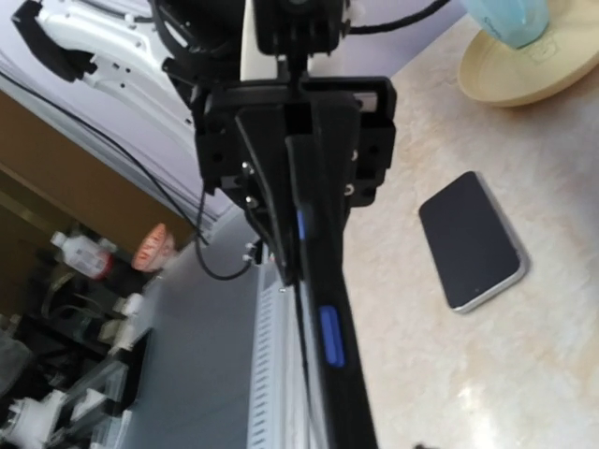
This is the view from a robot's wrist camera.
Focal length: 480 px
> I need to know which is nearer the camera, the spot at pixel (284, 336) or the spot at pixel (456, 215).
the spot at pixel (456, 215)
> I'd like to know which is nearer the camera: the spot at pixel (172, 365) or the spot at pixel (371, 214).
the spot at pixel (371, 214)
> Can you tell me whether the spot at pixel (389, 403) or the spot at pixel (591, 362) is closer to the camera?
the spot at pixel (591, 362)
> Quick one: depth of the spot at pixel (429, 385)?
354 millimeters
> Straight-line distance, the spot at pixel (429, 385) to the spot at pixel (371, 214)?
241 millimeters
